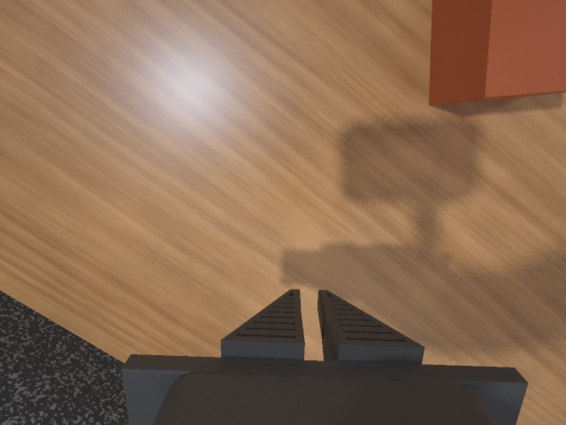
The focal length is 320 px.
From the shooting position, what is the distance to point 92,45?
17.2 centimetres

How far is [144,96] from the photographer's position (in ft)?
0.585

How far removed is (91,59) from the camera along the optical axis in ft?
0.571

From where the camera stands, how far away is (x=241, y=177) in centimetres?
18.9

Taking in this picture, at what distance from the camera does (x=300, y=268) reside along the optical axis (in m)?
0.204

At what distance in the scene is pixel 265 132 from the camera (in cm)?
18.3

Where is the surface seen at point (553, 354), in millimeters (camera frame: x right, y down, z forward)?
(182, 96, 218)

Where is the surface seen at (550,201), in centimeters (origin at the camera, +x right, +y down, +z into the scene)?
(15.8, -0.7, 19.0)

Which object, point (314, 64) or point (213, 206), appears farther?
point (213, 206)

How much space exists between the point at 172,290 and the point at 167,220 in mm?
48

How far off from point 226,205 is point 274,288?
6.1 centimetres

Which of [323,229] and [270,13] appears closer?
[270,13]

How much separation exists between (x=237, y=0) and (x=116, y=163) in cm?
11.1

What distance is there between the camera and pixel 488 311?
0.689ft

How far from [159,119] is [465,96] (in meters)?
0.154

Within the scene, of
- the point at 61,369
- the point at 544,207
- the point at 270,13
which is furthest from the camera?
the point at 61,369

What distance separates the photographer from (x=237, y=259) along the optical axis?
0.203 meters
